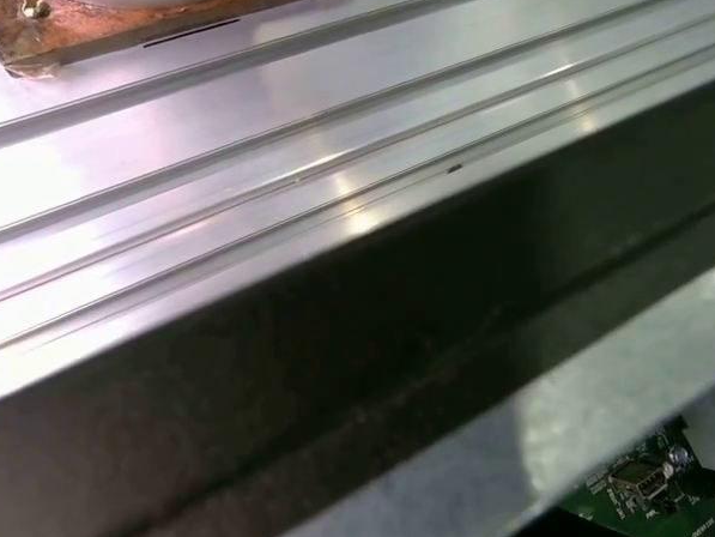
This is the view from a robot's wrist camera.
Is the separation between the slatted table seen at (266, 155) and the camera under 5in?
No.
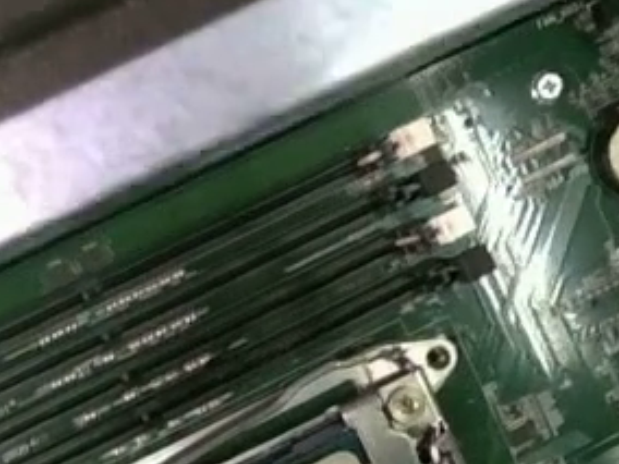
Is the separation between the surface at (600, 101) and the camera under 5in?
No.
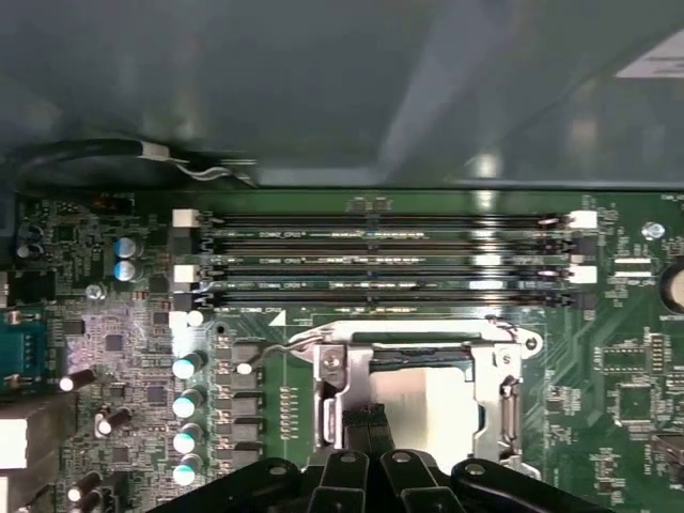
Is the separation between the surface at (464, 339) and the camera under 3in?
No.
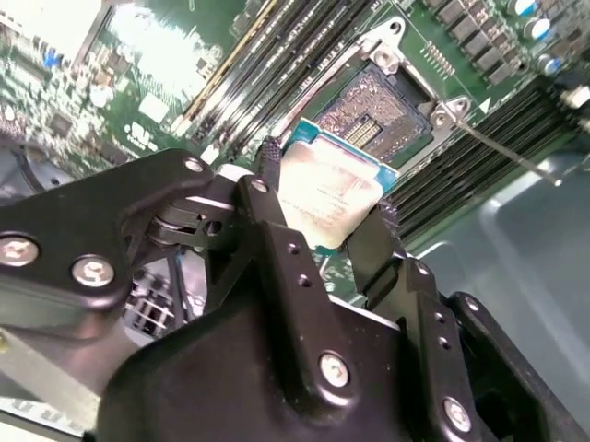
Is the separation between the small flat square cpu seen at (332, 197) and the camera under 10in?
Yes.
